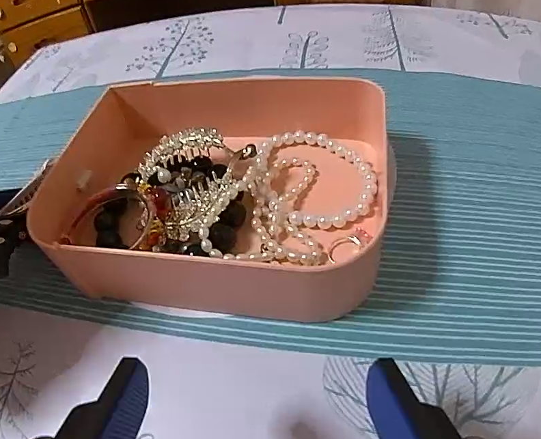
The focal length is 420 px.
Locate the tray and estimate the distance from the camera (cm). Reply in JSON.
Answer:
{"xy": [228, 276], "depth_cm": 16.2}

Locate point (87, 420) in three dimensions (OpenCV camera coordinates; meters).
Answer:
(-0.041, 0.045, 0.079)

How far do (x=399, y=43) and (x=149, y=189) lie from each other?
0.253 metres

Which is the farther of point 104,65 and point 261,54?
point 104,65

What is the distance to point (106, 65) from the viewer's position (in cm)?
38.7

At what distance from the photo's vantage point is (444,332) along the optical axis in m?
0.171

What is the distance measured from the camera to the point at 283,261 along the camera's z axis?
20.6 cm

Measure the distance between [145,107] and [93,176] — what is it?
60mm

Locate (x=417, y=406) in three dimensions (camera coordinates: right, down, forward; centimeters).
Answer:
(3.6, 4.4, 8.9)

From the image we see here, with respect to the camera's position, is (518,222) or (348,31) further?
(348,31)

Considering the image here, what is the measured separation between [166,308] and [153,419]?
0.183 feet

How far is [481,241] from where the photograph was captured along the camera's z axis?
198 mm

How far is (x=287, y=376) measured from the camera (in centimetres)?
16.9

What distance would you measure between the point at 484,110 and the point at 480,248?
0.123 m

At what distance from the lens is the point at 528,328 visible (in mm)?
164

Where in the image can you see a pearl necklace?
(325,188)

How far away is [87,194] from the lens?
0.234 m

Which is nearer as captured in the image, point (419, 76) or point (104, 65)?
point (419, 76)

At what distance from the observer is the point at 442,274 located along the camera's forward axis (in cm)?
19.0
